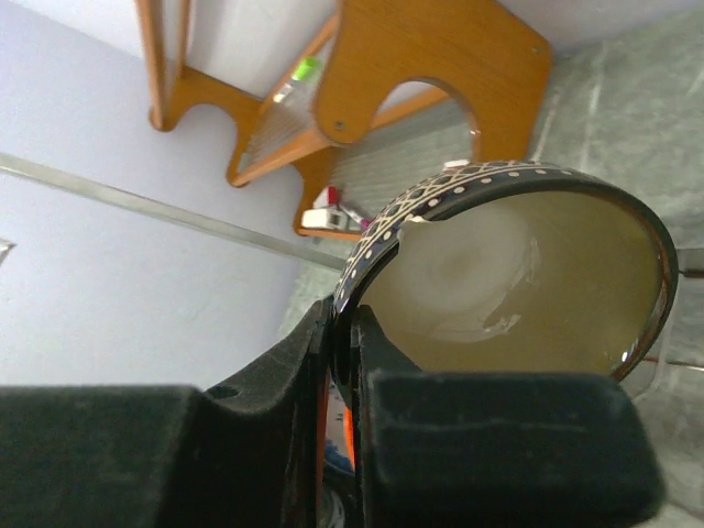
> Which has the lower depth value, the surface at (612,199) or the surface at (484,156)?
surface at (612,199)
> I need to know which of the surface at (75,242) and the surface at (157,54) is farther from the camera.
surface at (75,242)
> From where this photo was taken, how far away is the surface at (436,278) in cm? Just the number.
16.1
